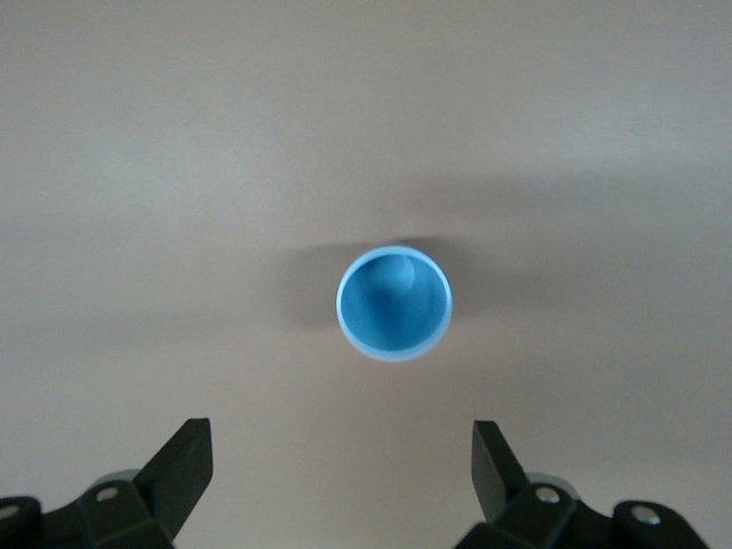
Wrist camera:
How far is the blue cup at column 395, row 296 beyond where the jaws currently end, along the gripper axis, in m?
0.243 m.
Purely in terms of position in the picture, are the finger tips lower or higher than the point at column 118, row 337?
Lower.
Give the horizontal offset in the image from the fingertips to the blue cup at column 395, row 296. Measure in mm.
Right by 33 mm.
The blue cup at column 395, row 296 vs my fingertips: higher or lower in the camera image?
Higher.
